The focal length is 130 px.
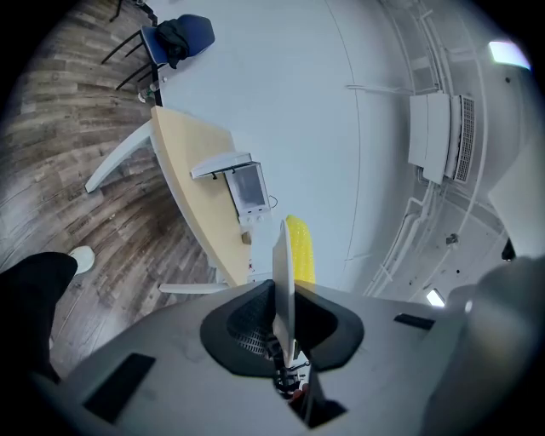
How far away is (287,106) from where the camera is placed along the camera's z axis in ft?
3.08

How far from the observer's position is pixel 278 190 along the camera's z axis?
1339 mm

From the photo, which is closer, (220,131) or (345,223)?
(220,131)

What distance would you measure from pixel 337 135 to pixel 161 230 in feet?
6.09

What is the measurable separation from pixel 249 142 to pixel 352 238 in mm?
1872

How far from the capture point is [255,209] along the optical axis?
0.86m

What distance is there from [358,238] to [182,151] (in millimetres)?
2240

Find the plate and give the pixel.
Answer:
[283, 272]

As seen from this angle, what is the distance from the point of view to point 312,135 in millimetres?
1079

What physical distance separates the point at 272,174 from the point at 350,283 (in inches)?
113.55

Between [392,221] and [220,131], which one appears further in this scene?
[392,221]

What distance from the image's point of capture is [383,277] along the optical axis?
1706 millimetres

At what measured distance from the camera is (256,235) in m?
1.60

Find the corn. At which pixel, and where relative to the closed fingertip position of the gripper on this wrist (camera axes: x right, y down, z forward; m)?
(300,251), offset (0.017, -0.020, 0.010)

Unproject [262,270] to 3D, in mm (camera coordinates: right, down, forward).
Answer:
(-182, 852, 1959)

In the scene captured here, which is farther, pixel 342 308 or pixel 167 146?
pixel 167 146

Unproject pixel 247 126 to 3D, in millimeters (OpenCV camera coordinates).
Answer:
(-241, -820, 1006)

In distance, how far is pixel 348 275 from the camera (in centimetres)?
230.3

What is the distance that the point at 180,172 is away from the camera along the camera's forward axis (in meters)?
0.35
